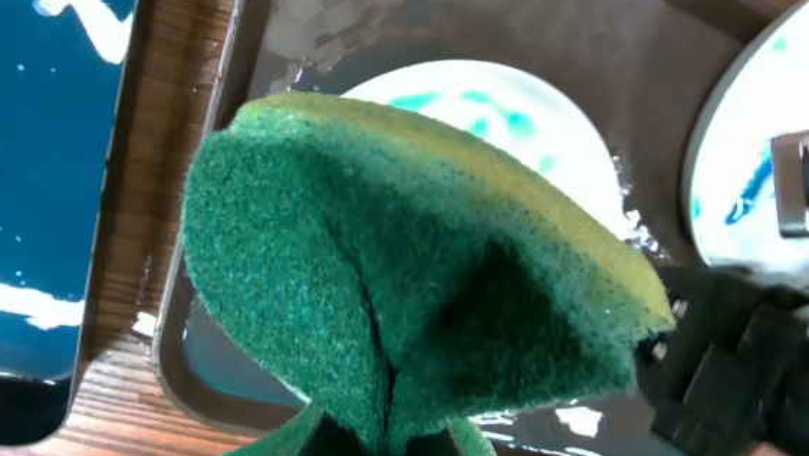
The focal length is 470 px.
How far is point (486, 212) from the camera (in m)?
0.07
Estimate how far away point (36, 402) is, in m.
0.23
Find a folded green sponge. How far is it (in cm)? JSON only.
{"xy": [398, 268], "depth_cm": 6.8}
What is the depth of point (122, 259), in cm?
23.1
